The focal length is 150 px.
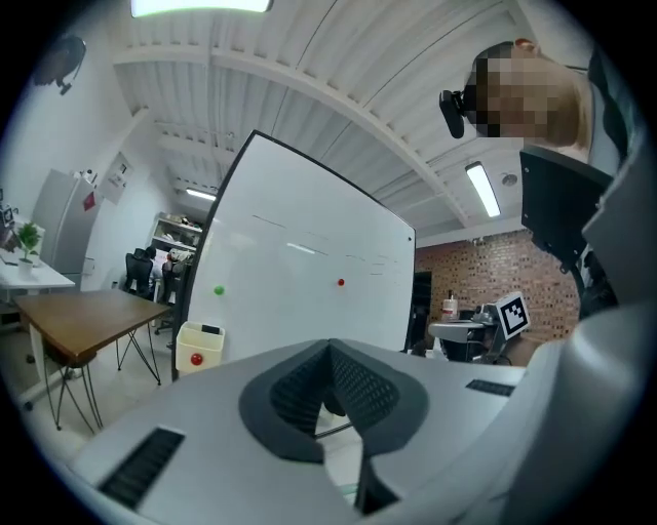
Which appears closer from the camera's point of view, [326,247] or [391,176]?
[326,247]

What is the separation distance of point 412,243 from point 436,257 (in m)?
2.771

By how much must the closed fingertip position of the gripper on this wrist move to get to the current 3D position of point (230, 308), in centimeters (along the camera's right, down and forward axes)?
(-33.8, 10.9, 34.5)

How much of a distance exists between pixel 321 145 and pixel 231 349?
2461mm

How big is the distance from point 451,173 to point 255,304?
294.9 cm

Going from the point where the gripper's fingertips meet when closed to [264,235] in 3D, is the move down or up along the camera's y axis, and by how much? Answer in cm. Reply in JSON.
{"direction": "up", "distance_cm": 14.3}

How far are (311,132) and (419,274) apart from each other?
291.8cm

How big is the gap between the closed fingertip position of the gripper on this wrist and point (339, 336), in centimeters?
65.7

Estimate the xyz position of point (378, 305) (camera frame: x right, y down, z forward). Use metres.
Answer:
(0.284, 0.264, 0.856)

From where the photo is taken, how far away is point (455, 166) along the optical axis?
5.596 feet

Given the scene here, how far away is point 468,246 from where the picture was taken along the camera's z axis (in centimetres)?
261.0

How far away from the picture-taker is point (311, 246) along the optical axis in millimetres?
649

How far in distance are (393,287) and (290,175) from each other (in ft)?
2.854

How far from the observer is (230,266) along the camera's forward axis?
1.539 ft

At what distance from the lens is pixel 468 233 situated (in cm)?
265.0

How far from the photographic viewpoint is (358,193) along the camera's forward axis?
2.784 feet

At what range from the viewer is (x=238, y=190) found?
0.495m

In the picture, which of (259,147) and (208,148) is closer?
(259,147)

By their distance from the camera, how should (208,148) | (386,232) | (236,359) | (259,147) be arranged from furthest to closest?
(208,148) → (386,232) → (259,147) → (236,359)

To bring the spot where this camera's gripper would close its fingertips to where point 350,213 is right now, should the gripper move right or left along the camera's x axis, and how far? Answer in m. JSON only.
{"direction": "right", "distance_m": 0.105}

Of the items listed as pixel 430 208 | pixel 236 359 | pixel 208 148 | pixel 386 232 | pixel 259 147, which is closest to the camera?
pixel 236 359

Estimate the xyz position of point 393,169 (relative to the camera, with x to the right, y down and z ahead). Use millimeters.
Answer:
(1013, -1418, 2135)

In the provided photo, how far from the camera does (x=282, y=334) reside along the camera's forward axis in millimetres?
545

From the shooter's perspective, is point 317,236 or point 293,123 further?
point 293,123

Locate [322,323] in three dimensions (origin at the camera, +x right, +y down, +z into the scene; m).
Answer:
(-0.028, 0.279, 0.644)

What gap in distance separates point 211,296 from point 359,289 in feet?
2.118

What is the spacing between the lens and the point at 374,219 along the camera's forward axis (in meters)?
0.897
